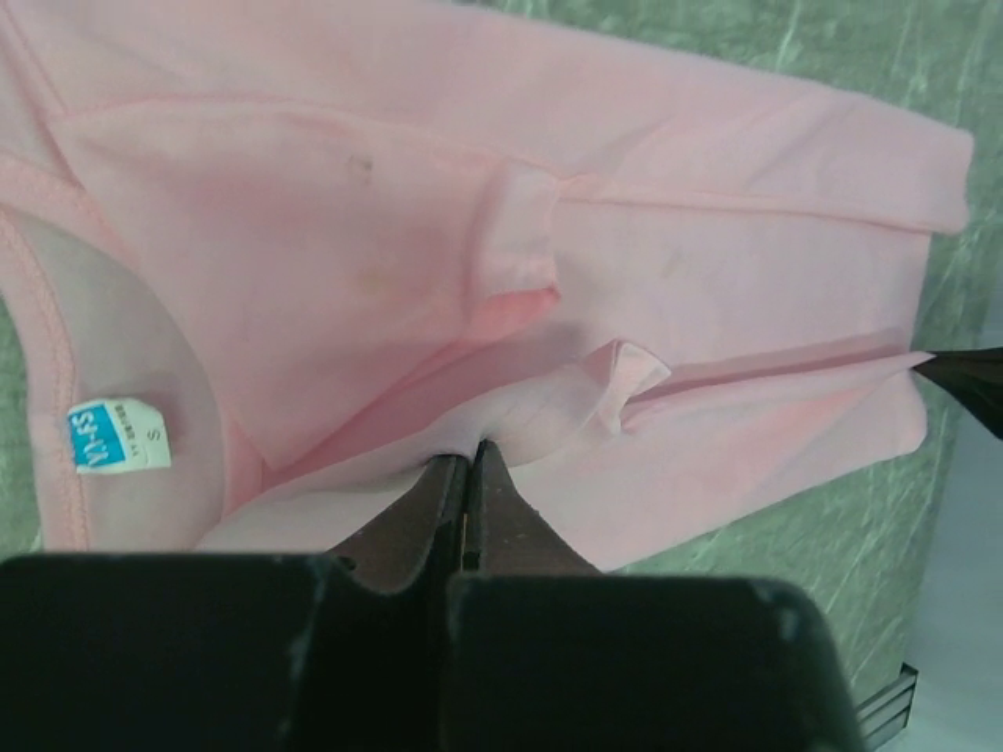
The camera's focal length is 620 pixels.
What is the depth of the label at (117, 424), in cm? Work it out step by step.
Physical span ~ 2.5 cm
Opposite edges: (114, 399), (123, 472)
Span in the image = sqrt((123 - 114)**2 + (472 - 399)**2) = 74 px
Depth = focal length * physical span / span in the image = 620 * 2.5 / 74 = 20.9 cm
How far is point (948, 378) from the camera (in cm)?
43.5
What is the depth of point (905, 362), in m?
0.45
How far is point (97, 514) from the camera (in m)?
0.21
